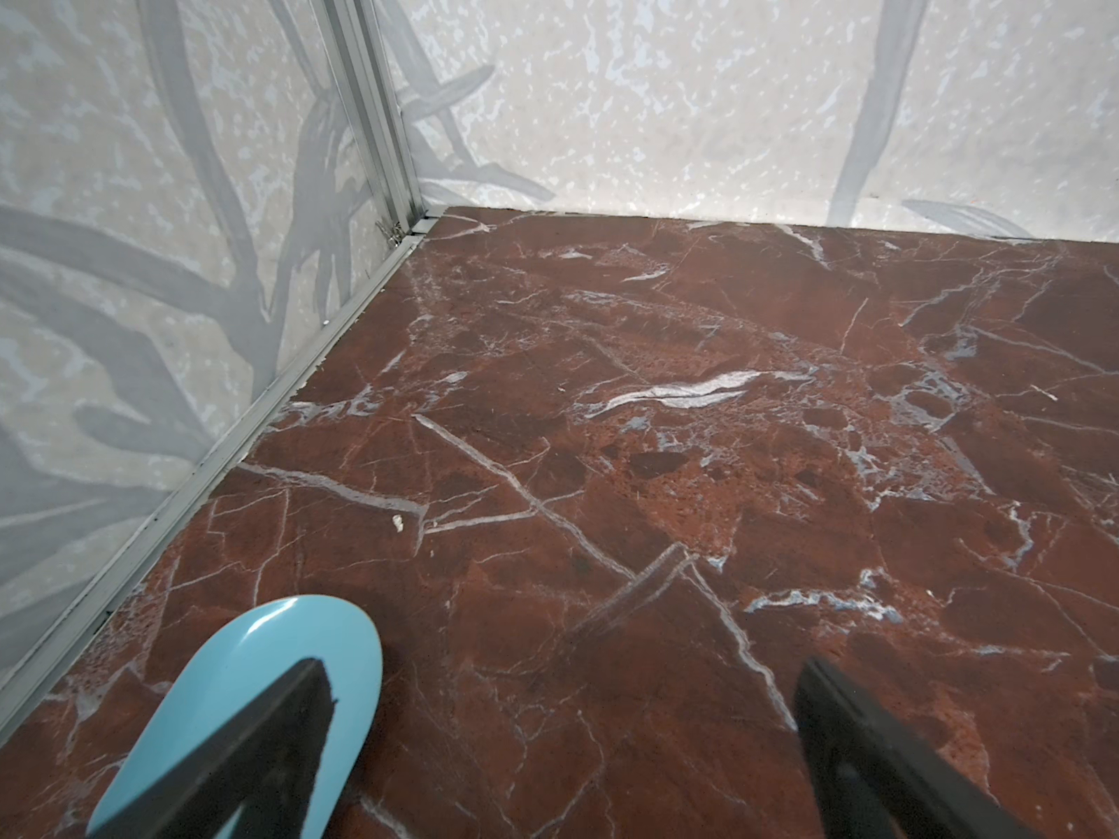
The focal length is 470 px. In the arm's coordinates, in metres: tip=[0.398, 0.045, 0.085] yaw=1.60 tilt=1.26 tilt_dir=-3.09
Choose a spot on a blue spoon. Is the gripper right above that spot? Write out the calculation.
Blue spoon: pixel (243, 654)
Going straight down, the gripper lands at: (576, 778)
Offset right in the image ≈ -0.111 m
Offset up in the image ≈ 0.031 m
Image right, in the arm's axes = (cos(yaw), sin(yaw)) = (cos(1.60), sin(1.60)) = (-0.029, 1.000)
Image up, in the arm's axes = (-sin(yaw), cos(yaw)) = (-1.000, -0.029)
Move = offset right · image right + offset up · image up = -0.111 · (-0.029, 1.000) + 0.031 · (-1.000, -0.029) = (-0.028, -0.112) m
Target = tip + move = (0.398, 0.045) + (-0.028, -0.112) = (0.370, -0.067) m
Distance to move = √((-0.028)² + (-0.112)²) = 0.115 m
Lined up (within 0.02 m)? 0.115 ≥ 0.02, so no
